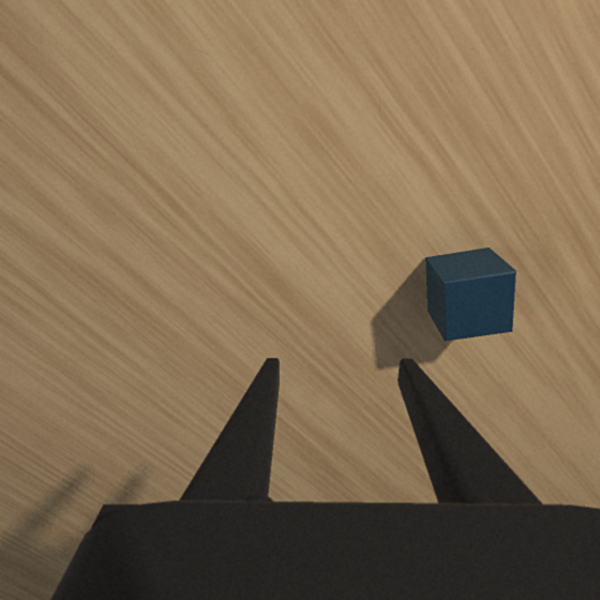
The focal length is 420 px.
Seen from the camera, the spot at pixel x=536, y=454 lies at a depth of 35.2 centimetres.
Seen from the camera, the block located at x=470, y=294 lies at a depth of 24.1 centimetres.
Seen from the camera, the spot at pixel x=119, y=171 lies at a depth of 25.1 centimetres.
